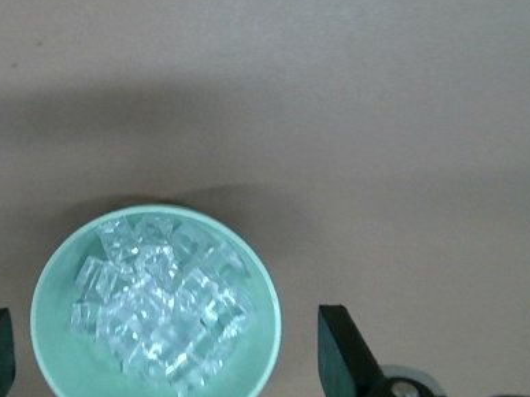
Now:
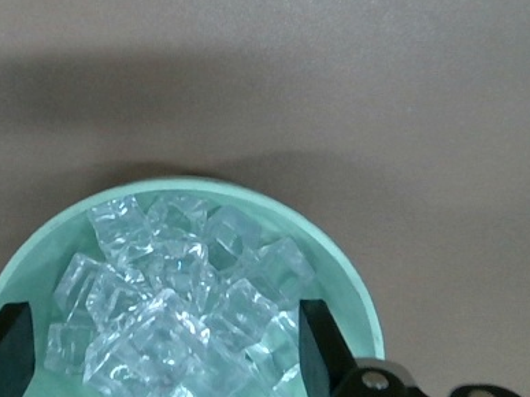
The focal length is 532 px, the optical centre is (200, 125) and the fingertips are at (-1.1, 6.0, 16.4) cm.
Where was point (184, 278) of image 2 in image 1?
[157, 268]
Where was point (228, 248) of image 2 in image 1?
[186, 250]
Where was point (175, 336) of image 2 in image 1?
[154, 306]
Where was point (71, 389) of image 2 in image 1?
[87, 348]
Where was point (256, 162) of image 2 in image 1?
[210, 194]
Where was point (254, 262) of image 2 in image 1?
[203, 258]
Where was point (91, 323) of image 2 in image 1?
[99, 300]
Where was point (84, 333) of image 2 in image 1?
[95, 307]
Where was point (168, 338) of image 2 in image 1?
[149, 307]
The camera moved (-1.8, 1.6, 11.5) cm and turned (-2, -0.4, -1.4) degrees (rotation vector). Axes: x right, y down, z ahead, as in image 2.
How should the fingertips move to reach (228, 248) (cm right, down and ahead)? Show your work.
In image 1: (186, 250)
Lens distortion: small
Corrected for the turn = (186, 250) rotated by (2, 0.4, 1.4) degrees = (187, 230)
Shift in x = 187 - 228 = -41 px
Pixels from centre = 187 - 200 = -13 px
Depth = (focal length * move right - pixels from centre * move ahead) / shift = (532 * (-1.8) - (-13) * 11.5) / (-41) = (-957.6 - (-149.5)) / (-41) = -808.1 / (-41) = 19.7 cm
Right of the camera = (x - centre x) * depth / focal length = (228 - 200) * 19.7 / 532 = 1.0 cm
Down from the camera = (y - centre y) * depth / focal length = (248 - 125) * 19.7 / 532 = 4.6 cm
Offset = (right, down, depth) - fingertips = (1.0, 4.6, 19.7) - (-1.1, 6.0, 16.4) = (2.1, -1.4, 3.3) cm
Would closing now pinch that exact spot? no
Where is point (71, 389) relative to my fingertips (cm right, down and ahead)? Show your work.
In image 1: (87, 348)
Lens distortion: small
Corrected for the turn = (87, 348) rotated by (2, 0.4, 1.4) degrees = (87, 323)
Shift in y = 323 - 389 = -66 px
Pixels from centre = 323 - 125 = 198 px
Depth = (focal length * move down - pixels from centre * move ahead) / shift = (532 * 1.6 - 198 * 11.5) / (-66) = (851.2 - 2277) / (-66) = -1425.8 / (-66) = 21.6 cm
Right of the camera = (x - centre x) * depth / focal length = (71 - 200) * 21.6 / 532 = -5.2 cm
Down from the camera = (y - centre y) * depth / focal length = (389 - 125) * 21.6 / 532 = 10.7 cm
Offset = (right, down, depth) - fingertips = (-5.2, 10.7, 21.6) - (-1.1, 6.0, 16.4) = (-4.1, 4.7, 5.2) cm
Would closing now pinch that exact spot? no
